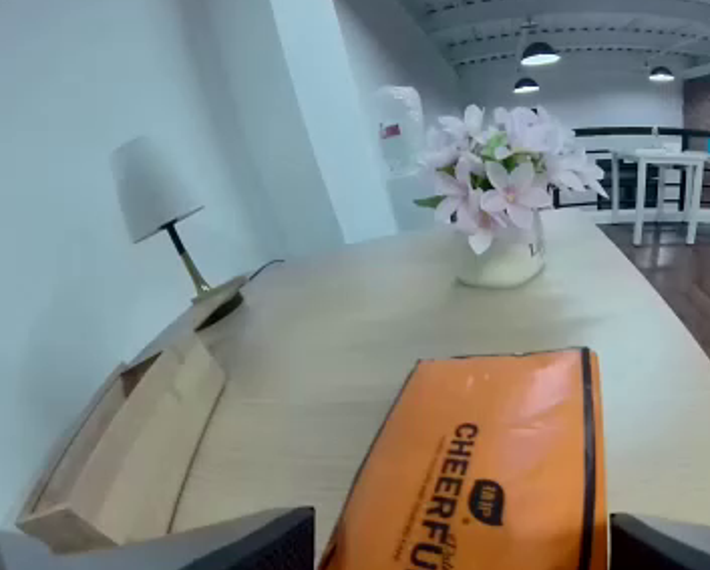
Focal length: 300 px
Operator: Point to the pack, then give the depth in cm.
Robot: x=467, y=542, 5.9 centimetres
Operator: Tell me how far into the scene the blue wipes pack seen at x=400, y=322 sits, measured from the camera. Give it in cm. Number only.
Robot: Not found.
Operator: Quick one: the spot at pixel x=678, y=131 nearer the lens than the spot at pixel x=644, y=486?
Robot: No.
